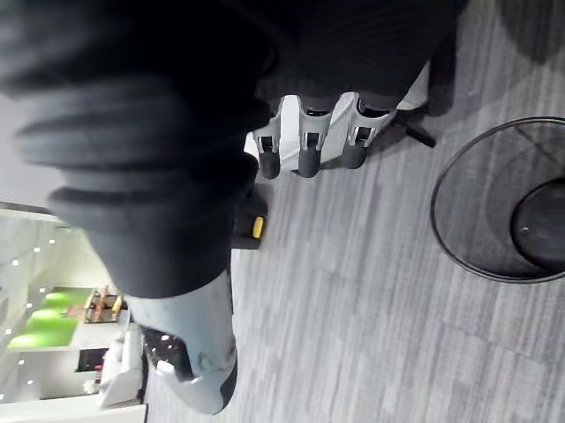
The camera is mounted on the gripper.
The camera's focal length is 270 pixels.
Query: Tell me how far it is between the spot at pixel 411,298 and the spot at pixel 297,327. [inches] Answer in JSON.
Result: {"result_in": 23.4}
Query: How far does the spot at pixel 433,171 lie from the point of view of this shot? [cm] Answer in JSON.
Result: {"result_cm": 73.6}
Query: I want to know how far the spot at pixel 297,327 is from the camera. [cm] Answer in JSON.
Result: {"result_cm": 118.8}
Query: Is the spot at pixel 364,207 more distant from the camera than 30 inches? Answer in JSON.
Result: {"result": true}
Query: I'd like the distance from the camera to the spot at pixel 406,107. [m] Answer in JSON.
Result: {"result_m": 0.619}
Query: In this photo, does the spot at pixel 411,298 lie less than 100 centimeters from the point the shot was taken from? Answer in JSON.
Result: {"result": true}
